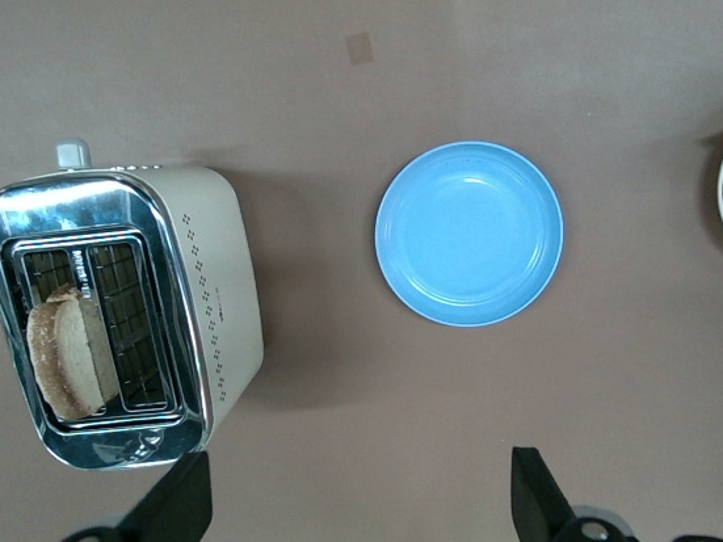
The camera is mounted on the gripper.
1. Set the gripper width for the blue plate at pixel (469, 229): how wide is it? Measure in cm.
roughly 20 cm
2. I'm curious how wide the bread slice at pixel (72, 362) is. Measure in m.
roughly 0.06 m
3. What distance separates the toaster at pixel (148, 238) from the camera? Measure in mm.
roughly 385 mm
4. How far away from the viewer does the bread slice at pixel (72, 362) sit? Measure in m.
roughly 0.38 m
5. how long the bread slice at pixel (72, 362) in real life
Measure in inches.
roughly 4 in
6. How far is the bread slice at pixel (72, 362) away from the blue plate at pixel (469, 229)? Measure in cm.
roughly 38 cm
